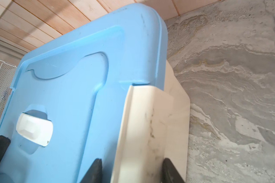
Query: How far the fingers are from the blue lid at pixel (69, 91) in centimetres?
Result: Distance is 9.6 centimeters.
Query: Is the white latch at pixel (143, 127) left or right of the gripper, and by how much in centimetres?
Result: It comes to 0.7 centimeters to the right.
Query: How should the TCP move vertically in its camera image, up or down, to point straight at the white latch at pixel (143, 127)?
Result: Shift up.
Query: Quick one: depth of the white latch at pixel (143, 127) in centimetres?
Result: Depth: 7.9 centimeters.
